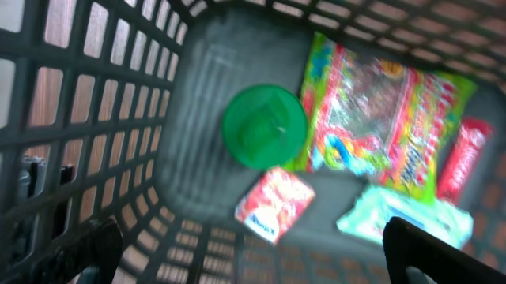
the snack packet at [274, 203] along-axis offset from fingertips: 14 cm
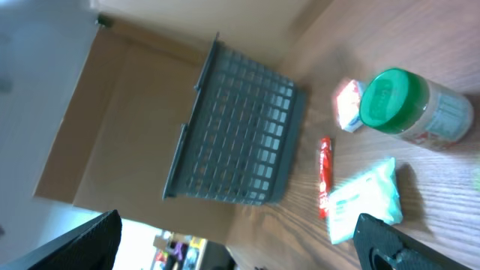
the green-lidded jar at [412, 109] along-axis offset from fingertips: 15 cm
